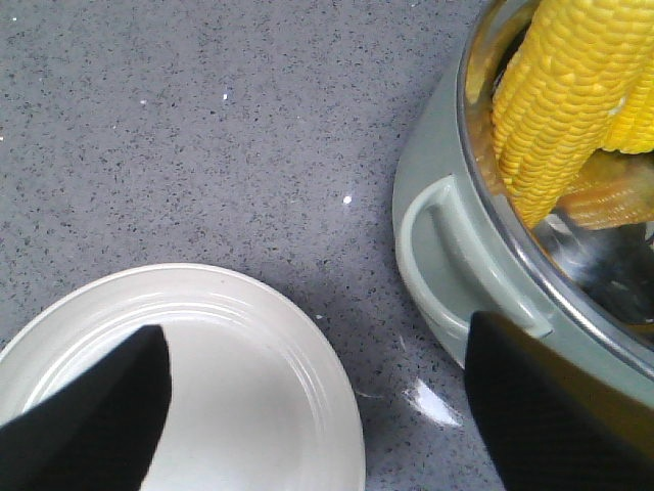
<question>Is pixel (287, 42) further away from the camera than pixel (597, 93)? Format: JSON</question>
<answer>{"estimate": true}</answer>
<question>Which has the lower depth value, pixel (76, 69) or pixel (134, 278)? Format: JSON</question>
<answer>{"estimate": "pixel (134, 278)"}</answer>
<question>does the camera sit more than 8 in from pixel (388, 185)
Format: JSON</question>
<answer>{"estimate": true}</answer>
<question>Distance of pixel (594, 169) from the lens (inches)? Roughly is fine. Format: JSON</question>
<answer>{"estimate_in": 12}</answer>
